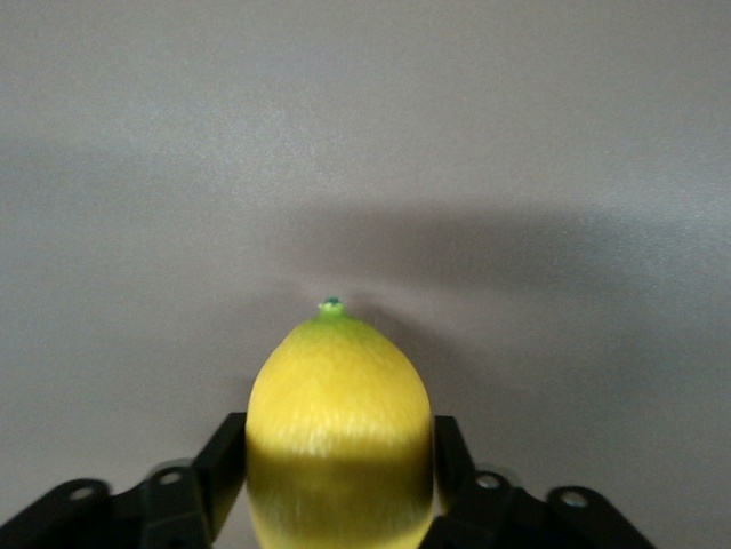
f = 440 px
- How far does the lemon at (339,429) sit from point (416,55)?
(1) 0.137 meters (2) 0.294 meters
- 1
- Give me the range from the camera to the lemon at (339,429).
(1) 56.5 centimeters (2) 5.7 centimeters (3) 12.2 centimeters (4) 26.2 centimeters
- 3
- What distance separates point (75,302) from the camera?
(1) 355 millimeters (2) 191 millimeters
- 2
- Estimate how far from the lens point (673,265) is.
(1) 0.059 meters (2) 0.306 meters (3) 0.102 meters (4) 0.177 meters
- 4
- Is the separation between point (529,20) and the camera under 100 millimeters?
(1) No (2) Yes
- 1
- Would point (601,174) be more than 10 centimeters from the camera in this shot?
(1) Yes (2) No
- 1
